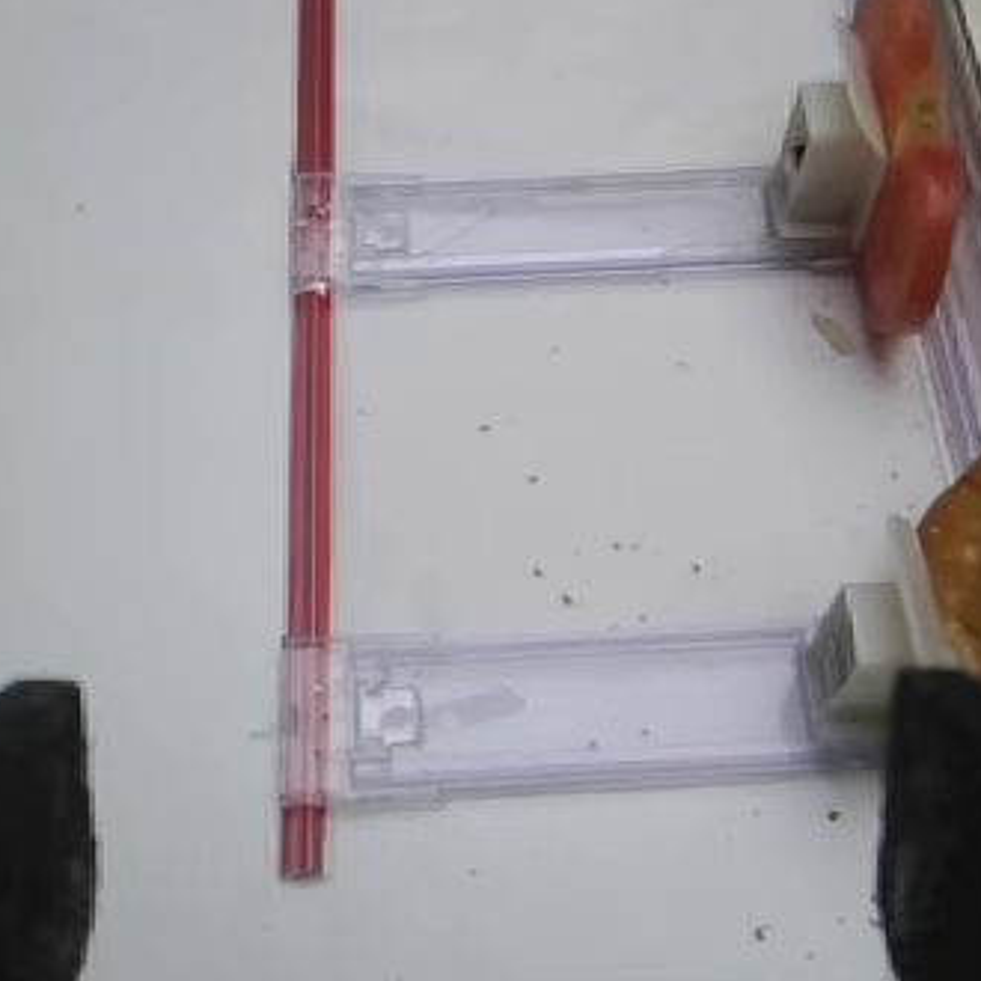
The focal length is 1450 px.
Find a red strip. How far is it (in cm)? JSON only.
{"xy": [307, 821], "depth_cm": 32.7}
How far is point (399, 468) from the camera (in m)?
0.37
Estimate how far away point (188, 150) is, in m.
0.42
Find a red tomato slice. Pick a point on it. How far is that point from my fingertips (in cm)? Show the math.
Where the fingertips would meet: at (492, 773), depth ≈ 12.1 cm
Red tomato slice: at (923, 194), depth ≈ 34.0 cm
Forward = object depth − fingertip depth = 34.0 − 12.1 = 21.9 cm
Right of the fingertips ≈ 10.2 cm
Down from the fingertips ≈ -8.4 cm
Straight-line distance = √(forward² + right² + down²) = √(21.9² + 10.2² + (-8.4)²) = 25.6 cm
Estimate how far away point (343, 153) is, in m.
0.42
